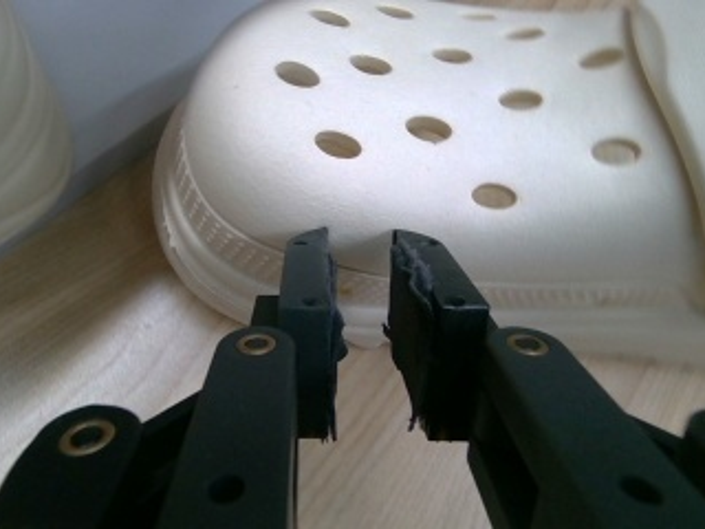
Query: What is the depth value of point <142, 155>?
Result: approximately 15.5cm
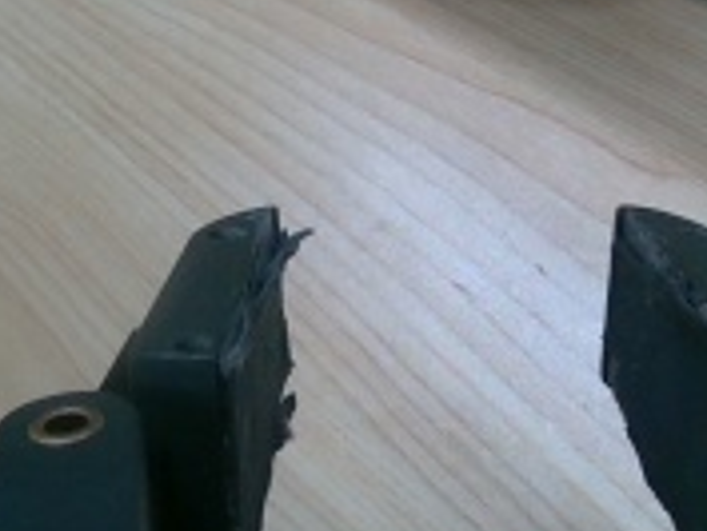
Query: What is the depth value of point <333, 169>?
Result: approximately 21.2cm
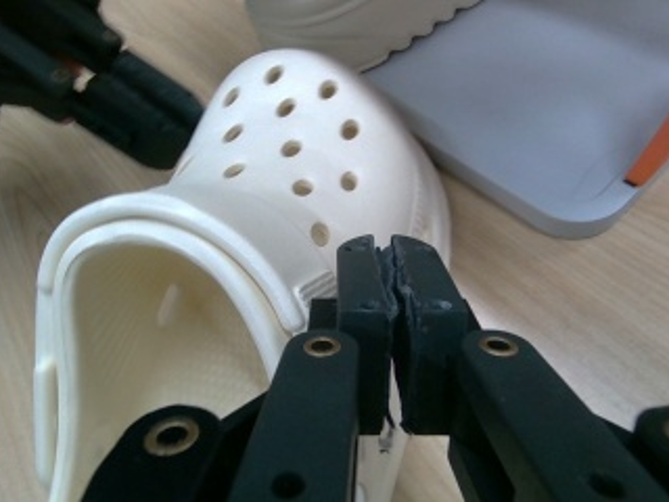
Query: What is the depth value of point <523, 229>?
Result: approximately 19.0cm
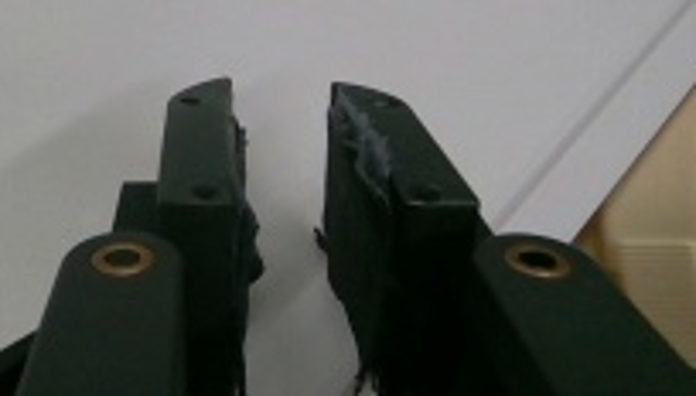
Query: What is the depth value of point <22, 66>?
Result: approximately 10.8cm
